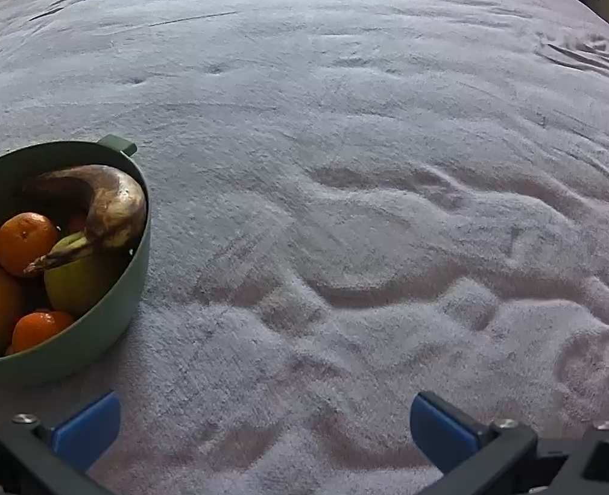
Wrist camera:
### How far back from point (225,388) is point (127,151) along the optical axis? Measure in mm. No need to be exact.
52 mm.

### How far does the bare lilac plush bedspread at (364,152) sit from point (255,369)? Measure in mm. No need to be exact. Answer N/A if you can't see it.
229 mm.

### Tell me how far into the scene point (430,107) sits, measured from the camera. Measure in mm. No need to be exact.
470 mm.

